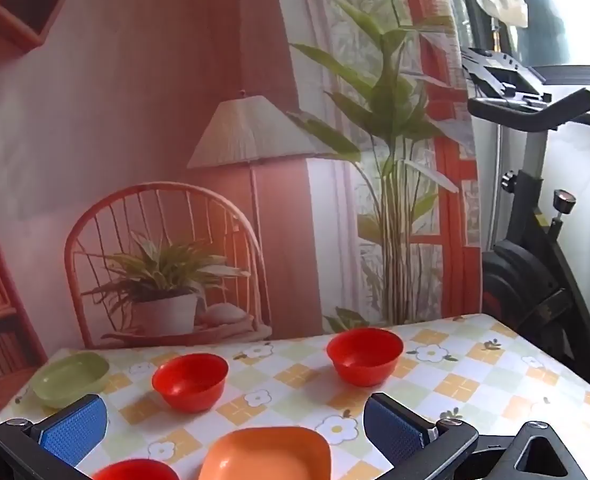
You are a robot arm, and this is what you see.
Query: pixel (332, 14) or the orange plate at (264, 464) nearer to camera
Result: the orange plate at (264, 464)
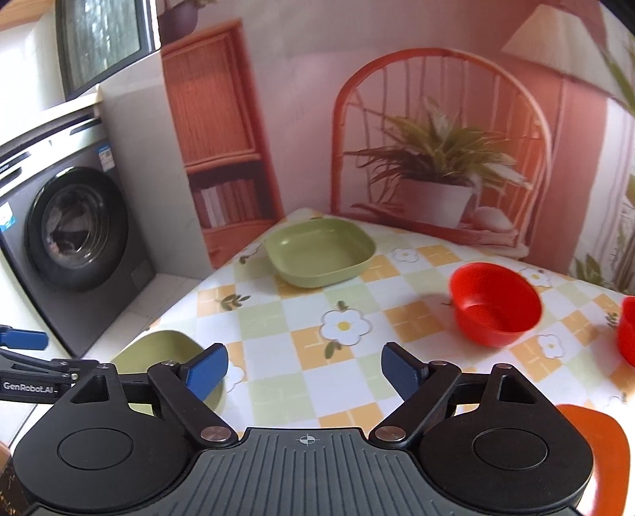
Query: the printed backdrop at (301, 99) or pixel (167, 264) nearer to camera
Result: the printed backdrop at (301, 99)
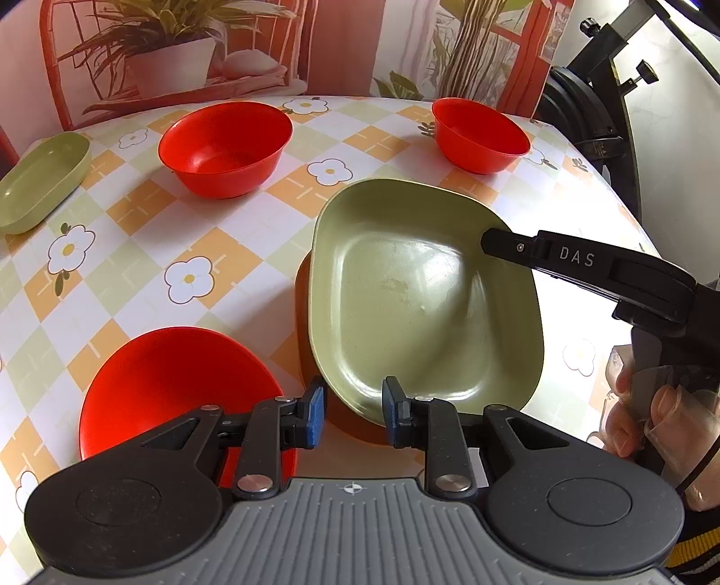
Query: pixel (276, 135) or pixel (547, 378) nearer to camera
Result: pixel (547, 378)
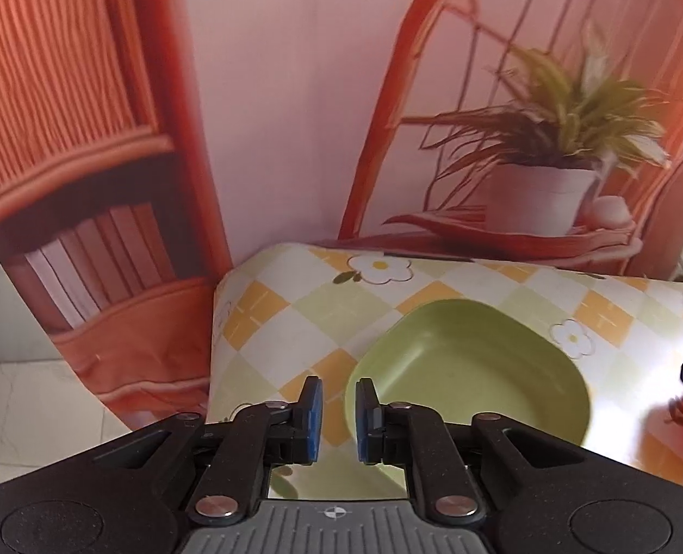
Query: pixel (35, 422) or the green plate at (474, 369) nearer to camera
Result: the green plate at (474, 369)
